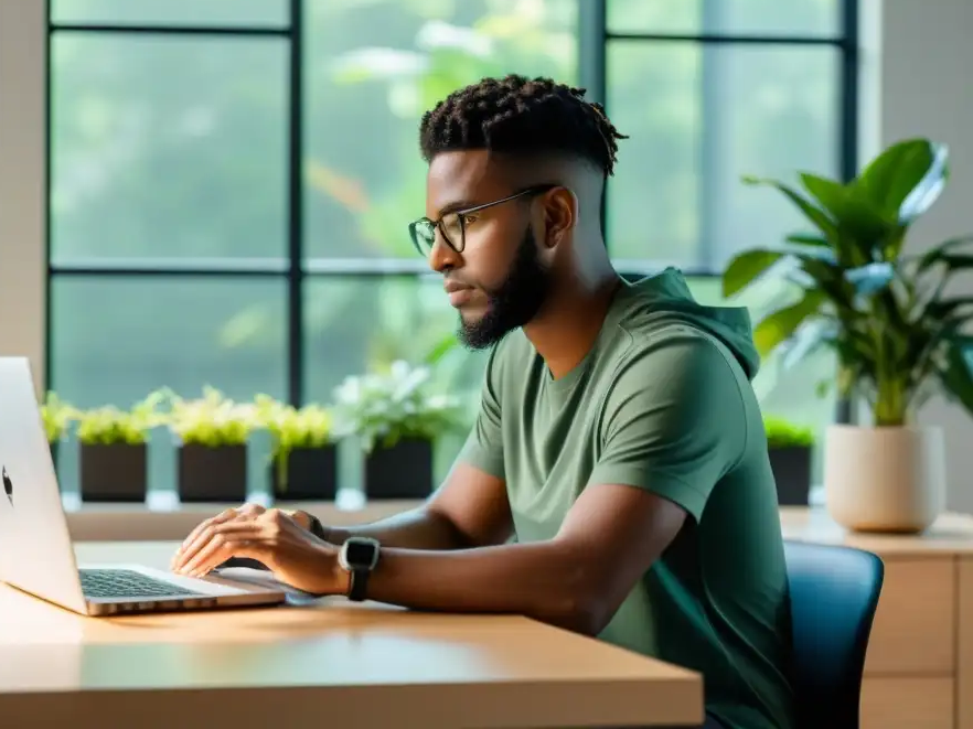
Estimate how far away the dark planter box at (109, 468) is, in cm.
388.9
